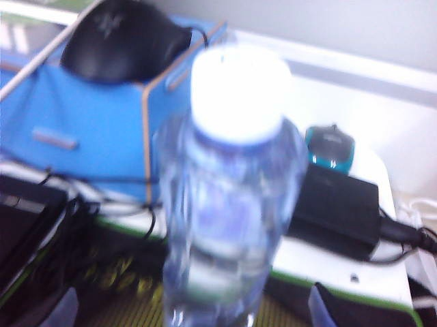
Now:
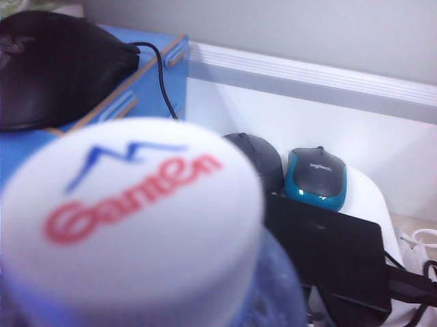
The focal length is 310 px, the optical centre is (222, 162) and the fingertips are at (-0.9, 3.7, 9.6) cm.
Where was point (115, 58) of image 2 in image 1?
[176, 37]
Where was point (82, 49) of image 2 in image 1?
[154, 28]
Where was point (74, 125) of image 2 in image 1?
[149, 81]
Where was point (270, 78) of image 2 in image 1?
[294, 61]
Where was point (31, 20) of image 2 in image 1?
[117, 3]
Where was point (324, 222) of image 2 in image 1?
[331, 179]
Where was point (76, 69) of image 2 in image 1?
[151, 43]
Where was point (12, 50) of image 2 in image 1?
[112, 25]
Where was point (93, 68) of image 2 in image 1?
[162, 43]
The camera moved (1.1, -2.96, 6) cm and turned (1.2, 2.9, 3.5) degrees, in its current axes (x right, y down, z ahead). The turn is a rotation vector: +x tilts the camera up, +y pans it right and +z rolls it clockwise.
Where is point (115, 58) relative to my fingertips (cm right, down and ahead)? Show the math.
In image 1: (176, 37)
Lens distortion: small
With the camera's turn undone = (176, 37) rotated by (-1.2, -2.9, -3.5) degrees = (153, 47)
Shift in x = 153 - 115 = 38 px
Pixels from centre = 153 - 222 = -69 px
Depth = (focal length * move right - pixels from centre * move ahead) / shift = (310 * 1.1 - (-69) * 6) / 38 = (341 - (-414)) / 38 = 755 / 38 = 19.9 cm
Right of the camera = (x - centre x) * depth / focal length = (115 - 222) * 19.9 / 310 = -6.9 cm
Down from the camera = (y - centre y) * depth / focal length = (58 - 162) * 19.9 / 310 = -6.7 cm
Offset = (right, down, depth) - fingertips = (-6.9, -6.7, 19.9) - (-0.9, 3.7, 9.6) = (-6.0, -10.4, 10.3) cm
Would the fingertips close on that exact spot? no
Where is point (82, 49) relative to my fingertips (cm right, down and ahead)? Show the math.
In image 1: (154, 28)
Lens distortion: small
With the camera's turn undone = (154, 28) rotated by (-1.2, -2.9, -3.5) degrees = (130, 39)
Shift in x = 130 - 82 = 48 px
Pixels from centre = 130 - 222 = -92 px
Depth = (focal length * move right - pixels from centre * move ahead) / shift = (310 * 1.1 - (-92) * 6) / 48 = (341 - (-552)) / 48 = 893 / 48 = 18.6 cm
Right of the camera = (x - centre x) * depth / focal length = (82 - 222) * 18.6 / 310 = -8.4 cm
Down from the camera = (y - centre y) * depth / focal length = (49 - 162) * 18.6 / 310 = -6.8 cm
Offset = (right, down, depth) - fingertips = (-8.4, -6.8, 18.6) - (-0.9, 3.7, 9.6) = (-7.5, -10.5, 9.0) cm
Would the fingertips close on that exact spot? no
